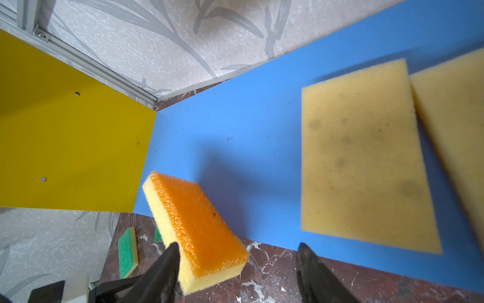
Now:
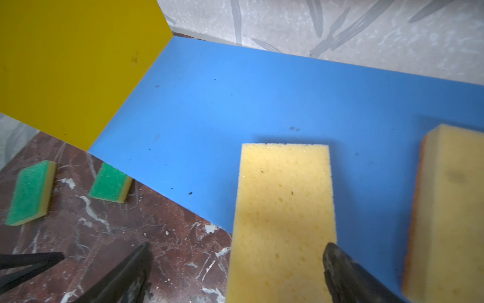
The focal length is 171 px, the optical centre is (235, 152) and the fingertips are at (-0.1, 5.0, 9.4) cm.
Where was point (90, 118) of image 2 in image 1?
[126, 192]
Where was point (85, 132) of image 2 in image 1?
[126, 201]
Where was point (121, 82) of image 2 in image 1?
[135, 160]
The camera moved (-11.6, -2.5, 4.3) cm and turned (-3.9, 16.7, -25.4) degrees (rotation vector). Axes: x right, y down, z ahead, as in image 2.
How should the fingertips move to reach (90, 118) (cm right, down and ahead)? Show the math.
In image 1: (126, 192)
Lens distortion: small
Without the rotation = (126, 192) rotated by (3.9, -16.7, 25.4) degrees = (32, 112)
Shift in x = 32 - 90 = -58 px
Pixels from centre = 32 - 235 = -203 px
Depth = (focal length × move right - pixels from centre × move ahead) / shift = (171 × (-11.6) - (-203) × 4.3) / (-58) = (-1983.6 - (-872.9)) / (-58) = -1110.7 / (-58) = 19.2 cm
Right of the camera ≈ -16.4 cm
Down from the camera ≈ -3.6 cm
Offset = (right, down, depth) - fingertips = (-16.4, -3.6, 19.2) - (-0.1, 5.0, 9.4) = (-16.3, -8.6, 9.8) cm
Between the fingers? no
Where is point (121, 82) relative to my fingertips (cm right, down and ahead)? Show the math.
In image 1: (135, 160)
Lens distortion: small
Without the rotation = (135, 160) rotated by (3.9, -16.7, 25.4) degrees = (63, 81)
Shift in x = 63 - 121 = -58 px
Pixels from centre = 63 - 235 = -172 px
Depth = (focal length × move right - pixels from centre × move ahead) / shift = (171 × (-11.6) - (-172) × 4.3) / (-58) = (-1983.6 - (-739.6)) / (-58) = -1244 / (-58) = 21.4 cm
Right of the camera ≈ -14.3 cm
Down from the camera ≈ -8.3 cm
Offset = (right, down, depth) - fingertips = (-14.3, -8.3, 21.4) - (-0.1, 5.0, 9.4) = (-14.2, -13.3, 12.0) cm
Between the fingers? no
